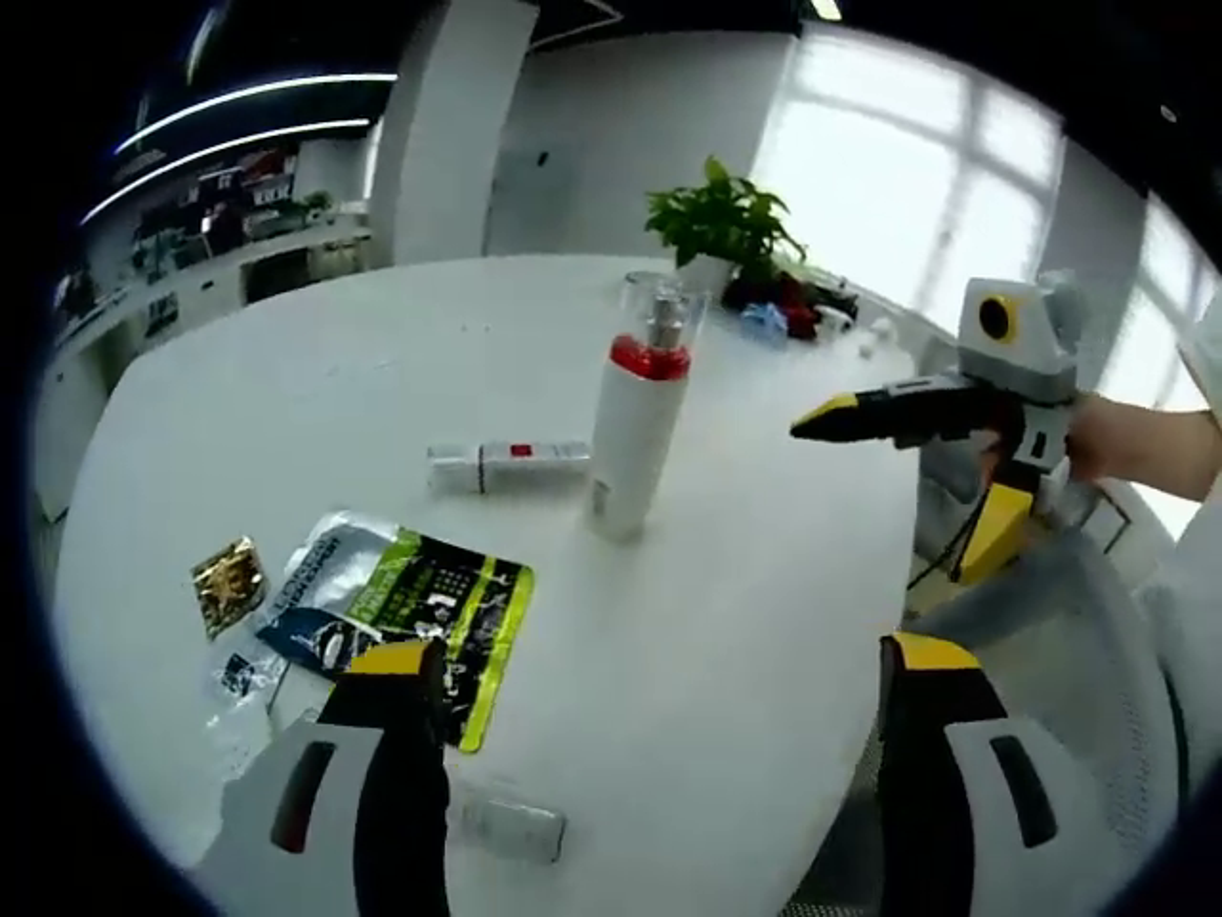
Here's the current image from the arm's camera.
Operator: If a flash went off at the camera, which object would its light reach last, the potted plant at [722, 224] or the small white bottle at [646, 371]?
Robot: the potted plant
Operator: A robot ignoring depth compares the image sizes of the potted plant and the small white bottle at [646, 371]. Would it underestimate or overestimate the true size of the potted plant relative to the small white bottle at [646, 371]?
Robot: underestimate
